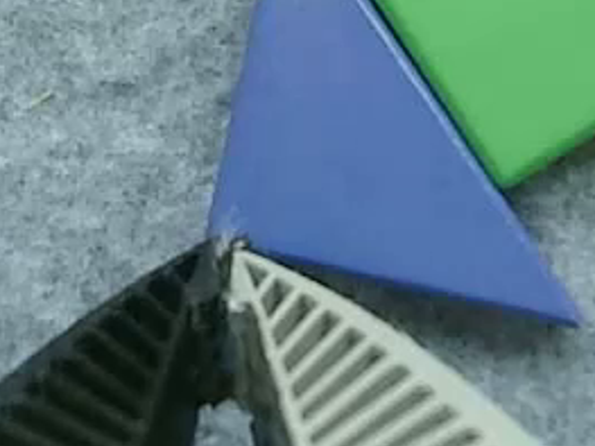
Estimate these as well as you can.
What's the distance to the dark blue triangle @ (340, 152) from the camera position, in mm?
about 126 mm
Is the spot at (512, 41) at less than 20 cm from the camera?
yes
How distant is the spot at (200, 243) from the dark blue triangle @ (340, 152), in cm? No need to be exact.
about 2 cm
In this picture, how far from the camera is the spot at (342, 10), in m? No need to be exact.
about 0.13 m
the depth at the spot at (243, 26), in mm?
about 138 mm
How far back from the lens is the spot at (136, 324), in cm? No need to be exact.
about 11 cm
